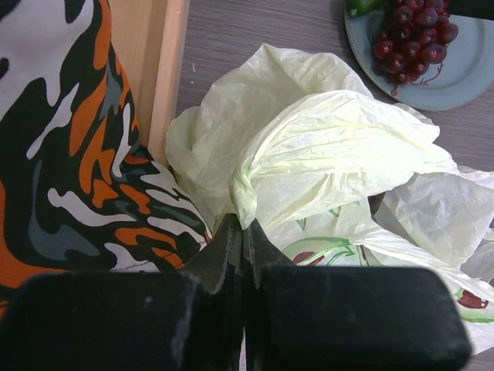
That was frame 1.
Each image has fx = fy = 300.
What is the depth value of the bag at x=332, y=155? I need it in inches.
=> 6.5 inches
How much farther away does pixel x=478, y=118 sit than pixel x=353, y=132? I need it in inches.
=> 8.9 inches
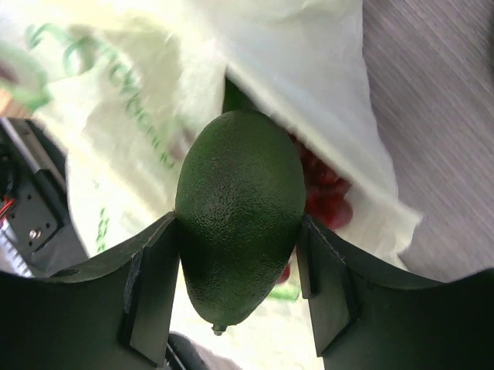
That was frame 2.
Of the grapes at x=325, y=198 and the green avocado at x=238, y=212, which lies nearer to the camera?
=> the green avocado
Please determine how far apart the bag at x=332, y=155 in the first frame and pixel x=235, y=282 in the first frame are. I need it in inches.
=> 4.2 inches
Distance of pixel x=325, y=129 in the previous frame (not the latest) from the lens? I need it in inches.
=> 6.2 inches
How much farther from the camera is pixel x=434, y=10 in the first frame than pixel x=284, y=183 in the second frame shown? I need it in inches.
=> 7.5 inches
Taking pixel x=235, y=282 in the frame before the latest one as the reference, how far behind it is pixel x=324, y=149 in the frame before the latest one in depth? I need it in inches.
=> 3.2 inches
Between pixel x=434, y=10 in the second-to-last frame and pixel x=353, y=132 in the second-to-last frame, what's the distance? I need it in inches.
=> 10.0 inches
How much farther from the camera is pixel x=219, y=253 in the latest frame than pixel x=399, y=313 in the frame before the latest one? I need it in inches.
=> 3.3 inches
